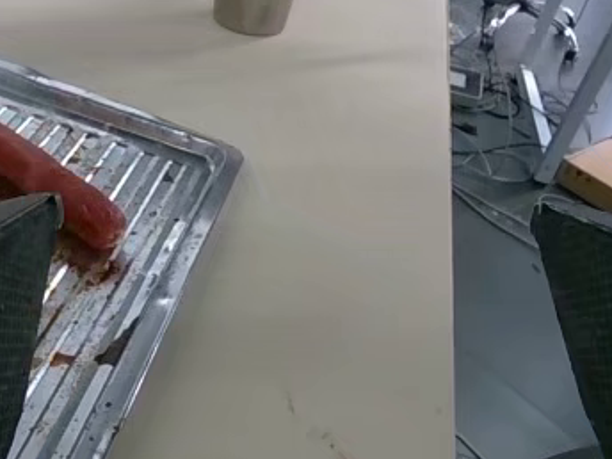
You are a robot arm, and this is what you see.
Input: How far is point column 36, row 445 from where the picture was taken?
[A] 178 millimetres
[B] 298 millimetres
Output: A
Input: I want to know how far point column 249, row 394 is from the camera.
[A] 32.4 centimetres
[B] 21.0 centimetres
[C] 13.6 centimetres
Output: B
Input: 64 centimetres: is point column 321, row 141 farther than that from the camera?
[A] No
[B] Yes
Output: A
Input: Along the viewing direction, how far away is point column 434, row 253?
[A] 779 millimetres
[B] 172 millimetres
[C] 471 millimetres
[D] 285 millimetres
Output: D
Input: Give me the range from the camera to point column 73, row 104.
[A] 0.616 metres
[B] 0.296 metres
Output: B
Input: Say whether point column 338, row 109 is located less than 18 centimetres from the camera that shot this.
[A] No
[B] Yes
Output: A
